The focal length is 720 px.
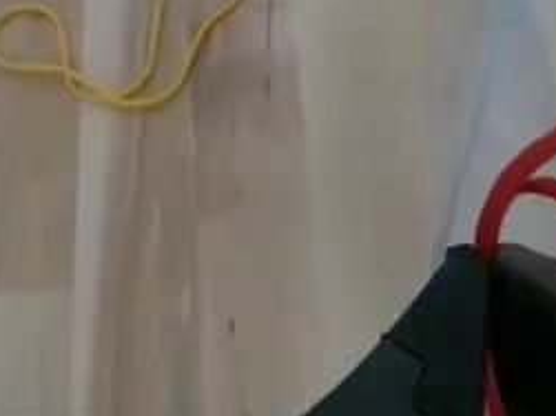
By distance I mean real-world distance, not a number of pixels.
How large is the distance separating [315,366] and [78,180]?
115mm

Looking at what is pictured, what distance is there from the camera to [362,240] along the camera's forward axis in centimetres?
27.2

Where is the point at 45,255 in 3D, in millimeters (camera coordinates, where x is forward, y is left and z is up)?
(283, 82, -16)

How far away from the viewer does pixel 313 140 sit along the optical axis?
28.7 centimetres

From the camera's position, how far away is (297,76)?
29.8cm

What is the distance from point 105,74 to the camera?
30.7cm

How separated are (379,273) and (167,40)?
133 mm

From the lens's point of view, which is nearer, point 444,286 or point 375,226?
point 444,286

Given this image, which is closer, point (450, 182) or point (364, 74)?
point (450, 182)

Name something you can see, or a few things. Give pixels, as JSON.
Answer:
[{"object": "rubber bands", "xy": [116, 96]}]

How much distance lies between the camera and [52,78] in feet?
1.012

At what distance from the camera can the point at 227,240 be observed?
27.8 centimetres

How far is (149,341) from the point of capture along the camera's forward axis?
0.880 feet

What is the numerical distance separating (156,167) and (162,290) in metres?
0.049

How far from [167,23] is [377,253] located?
0.440 feet

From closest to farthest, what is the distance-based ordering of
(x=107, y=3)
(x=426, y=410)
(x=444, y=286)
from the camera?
(x=426, y=410) < (x=444, y=286) < (x=107, y=3)

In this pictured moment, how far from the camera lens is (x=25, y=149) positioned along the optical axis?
0.980 feet

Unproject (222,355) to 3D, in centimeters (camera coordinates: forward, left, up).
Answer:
(26.4, 1.8, -5.1)
